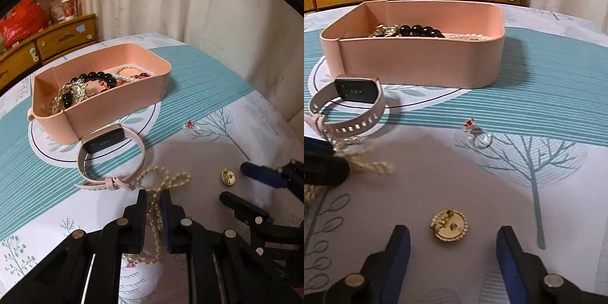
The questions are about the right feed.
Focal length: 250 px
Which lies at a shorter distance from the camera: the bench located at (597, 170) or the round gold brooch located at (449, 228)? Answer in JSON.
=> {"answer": "round gold brooch"}
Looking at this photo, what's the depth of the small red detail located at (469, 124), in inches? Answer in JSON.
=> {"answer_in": 6.8}
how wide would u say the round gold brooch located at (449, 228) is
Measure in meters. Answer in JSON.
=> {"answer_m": 0.019}
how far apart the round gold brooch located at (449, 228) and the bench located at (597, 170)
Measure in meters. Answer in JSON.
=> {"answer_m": 0.111}
